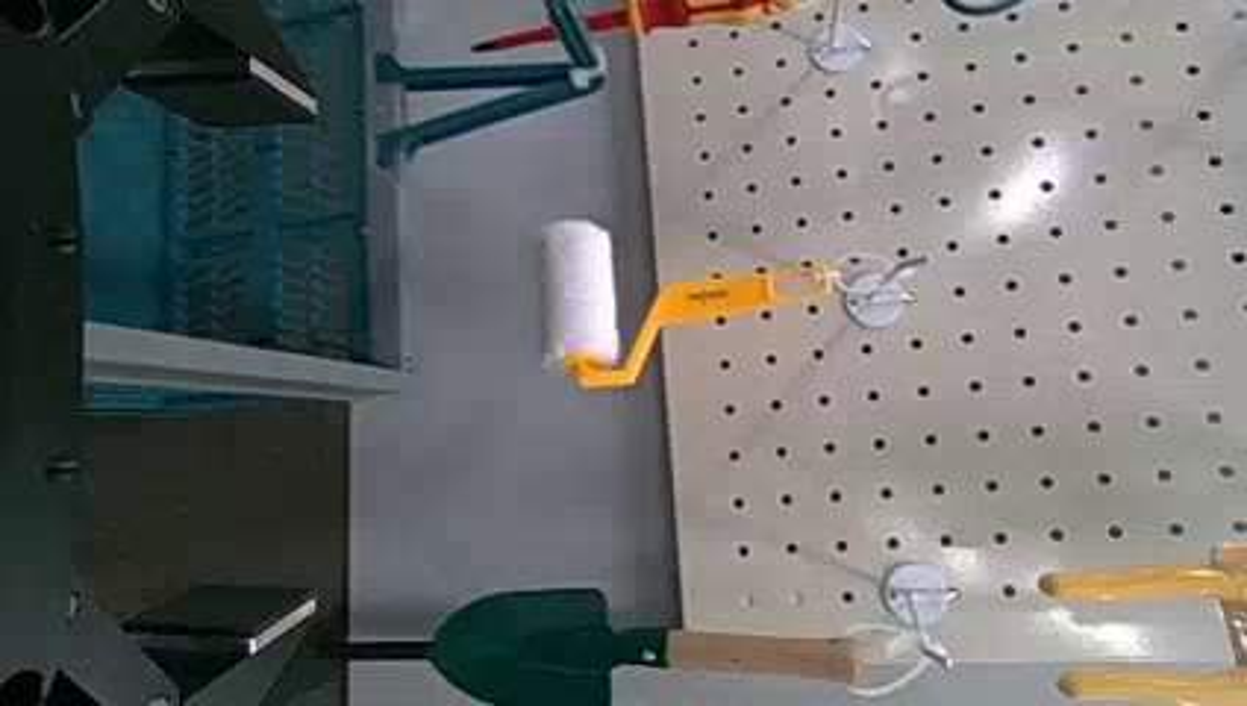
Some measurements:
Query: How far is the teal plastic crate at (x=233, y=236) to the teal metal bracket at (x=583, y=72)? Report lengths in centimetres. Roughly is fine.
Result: 22 centimeters
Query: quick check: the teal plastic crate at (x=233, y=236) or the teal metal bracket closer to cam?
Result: the teal metal bracket
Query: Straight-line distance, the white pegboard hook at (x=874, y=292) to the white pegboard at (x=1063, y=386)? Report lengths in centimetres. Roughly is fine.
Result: 12 centimeters
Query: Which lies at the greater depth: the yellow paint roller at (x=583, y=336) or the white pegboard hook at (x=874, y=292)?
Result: the white pegboard hook
